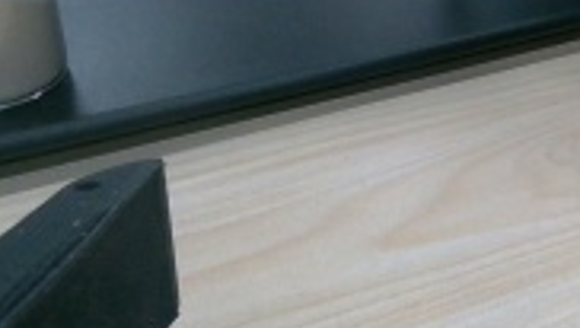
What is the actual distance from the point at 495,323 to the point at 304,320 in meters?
0.05

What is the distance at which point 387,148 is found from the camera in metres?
0.24

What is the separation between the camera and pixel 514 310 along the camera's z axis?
17.3 cm

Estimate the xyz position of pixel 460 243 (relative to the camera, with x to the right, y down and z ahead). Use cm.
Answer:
(4.9, 2.3, 19.5)

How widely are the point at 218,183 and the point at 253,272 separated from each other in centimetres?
4.4

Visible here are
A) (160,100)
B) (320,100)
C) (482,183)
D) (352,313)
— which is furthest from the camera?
(320,100)

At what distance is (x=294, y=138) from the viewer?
0.25 m

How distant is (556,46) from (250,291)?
0.20 m

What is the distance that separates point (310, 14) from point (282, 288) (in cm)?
16.8

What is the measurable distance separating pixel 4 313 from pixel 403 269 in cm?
13.8

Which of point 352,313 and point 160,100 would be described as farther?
point 160,100

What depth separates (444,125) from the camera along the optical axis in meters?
0.25

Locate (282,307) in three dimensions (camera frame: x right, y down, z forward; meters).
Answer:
(-0.001, 0.036, 0.179)

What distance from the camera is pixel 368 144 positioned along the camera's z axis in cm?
24.0

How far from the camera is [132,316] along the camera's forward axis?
85 millimetres

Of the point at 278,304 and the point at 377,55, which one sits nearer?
the point at 278,304

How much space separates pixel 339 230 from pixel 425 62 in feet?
0.34

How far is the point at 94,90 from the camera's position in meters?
0.26

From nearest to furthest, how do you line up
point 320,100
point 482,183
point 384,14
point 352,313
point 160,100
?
point 352,313 → point 482,183 → point 160,100 → point 320,100 → point 384,14

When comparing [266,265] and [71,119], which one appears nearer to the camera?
[266,265]

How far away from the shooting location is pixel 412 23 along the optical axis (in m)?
0.31

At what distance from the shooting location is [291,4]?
12.94 inches

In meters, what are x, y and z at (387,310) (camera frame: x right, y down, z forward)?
(0.025, 0.037, 0.176)
